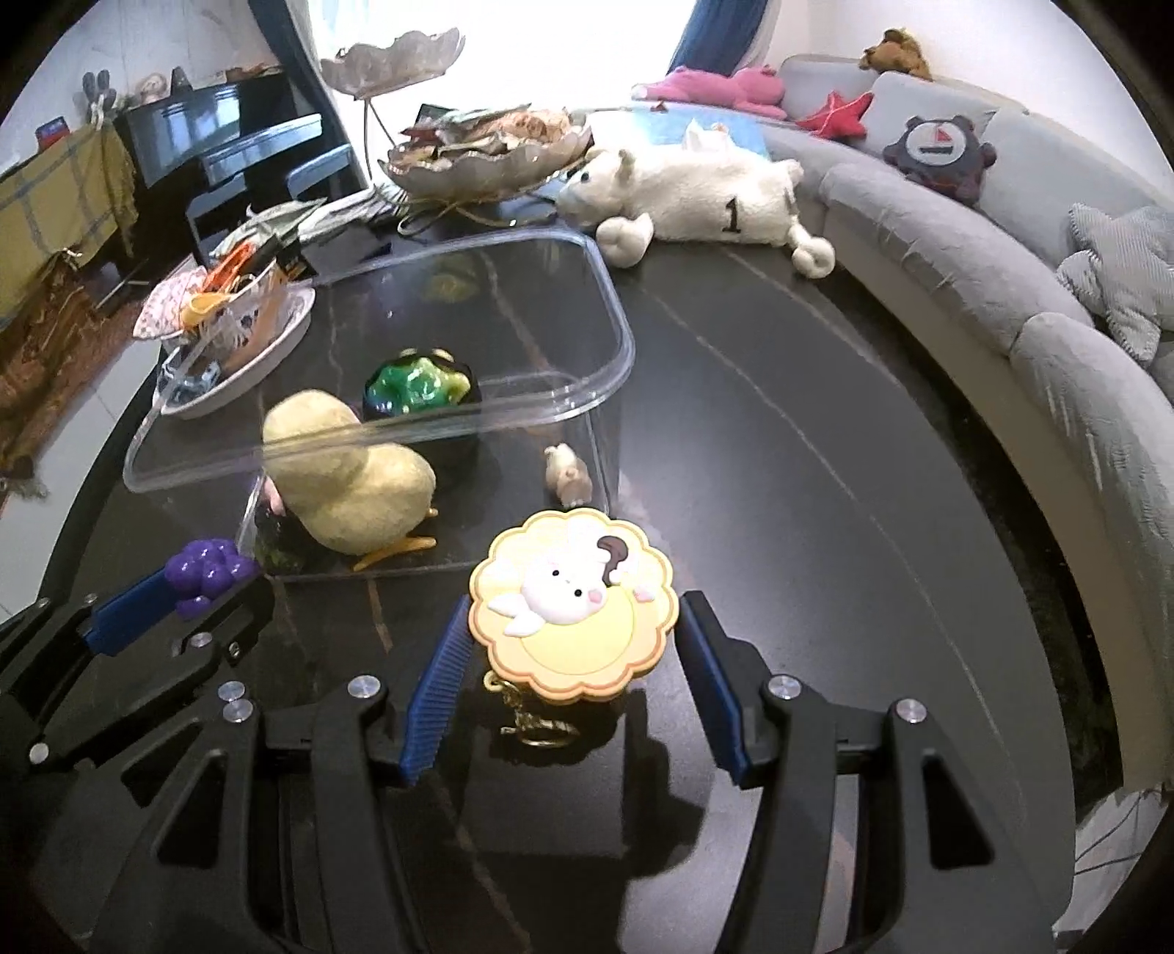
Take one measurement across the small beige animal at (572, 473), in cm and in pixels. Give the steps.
True span ~ 2.1 cm
Endpoints: (545, 481), (588, 470)
Span in the image = sqrt((588 - 545)**2 + (481 - 470)**2) = 44 px
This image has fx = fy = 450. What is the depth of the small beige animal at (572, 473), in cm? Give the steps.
Depth = focal length * true span / span in the image = 450 * 2.1 / 44 = 21.5 cm
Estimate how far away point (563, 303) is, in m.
0.239
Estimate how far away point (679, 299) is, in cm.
34.1
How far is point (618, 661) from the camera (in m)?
0.105
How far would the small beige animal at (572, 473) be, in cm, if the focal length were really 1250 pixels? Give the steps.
Depth = focal length * true span / span in the image = 1250 * 2.1 / 44 = 59.7 cm
